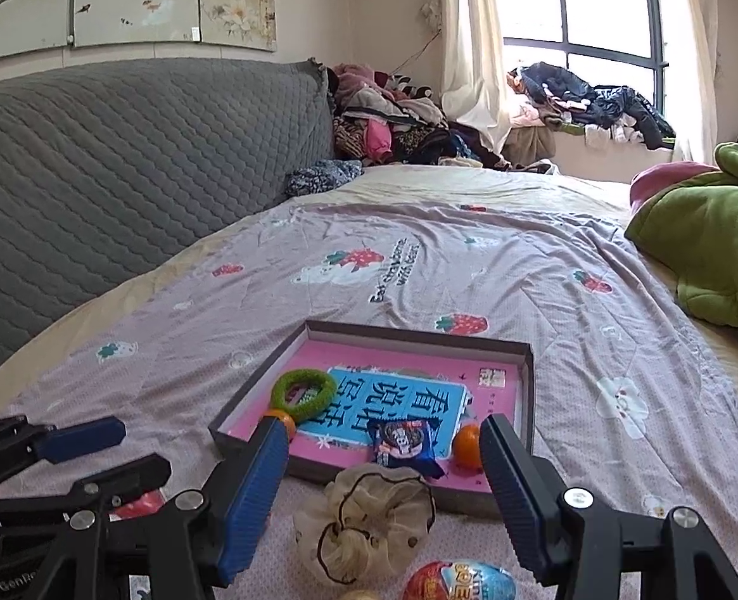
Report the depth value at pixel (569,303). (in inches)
Looks like 21.9 inches.
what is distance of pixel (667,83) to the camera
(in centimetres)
It's 221.4 centimetres away.
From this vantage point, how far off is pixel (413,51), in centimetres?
I'd say 233.1 centimetres.
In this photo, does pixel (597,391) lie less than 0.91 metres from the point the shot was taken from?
Yes.
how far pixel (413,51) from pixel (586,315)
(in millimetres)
I get 2545 millimetres.
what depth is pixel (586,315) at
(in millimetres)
Pixel (586,315) sits about 516 millimetres away.
